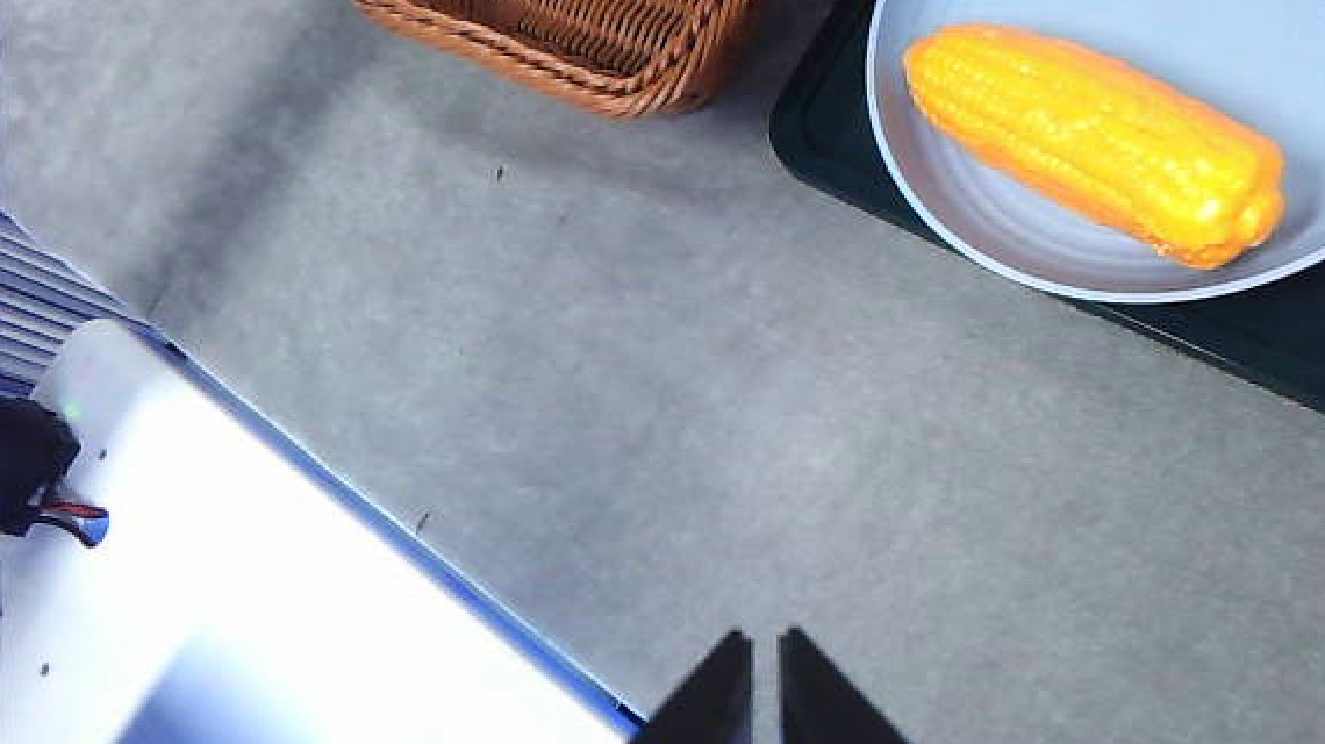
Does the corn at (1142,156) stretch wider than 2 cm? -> Yes
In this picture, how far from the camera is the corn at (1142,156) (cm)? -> The depth is 30.9 cm.
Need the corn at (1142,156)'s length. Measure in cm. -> close to 13.3 cm
